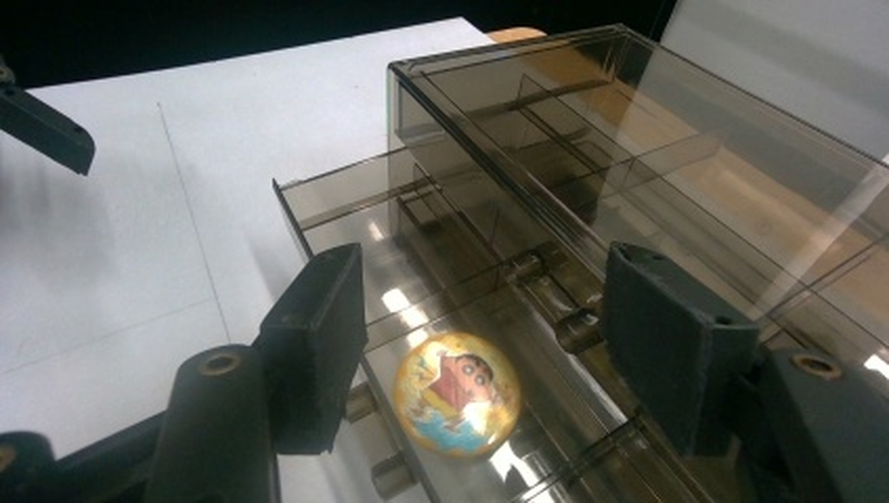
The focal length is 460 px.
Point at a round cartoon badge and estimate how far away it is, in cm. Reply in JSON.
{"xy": [458, 401], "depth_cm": 15.5}
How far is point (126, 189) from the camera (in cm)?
27.1
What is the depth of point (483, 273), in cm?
18.7
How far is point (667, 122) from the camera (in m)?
0.21
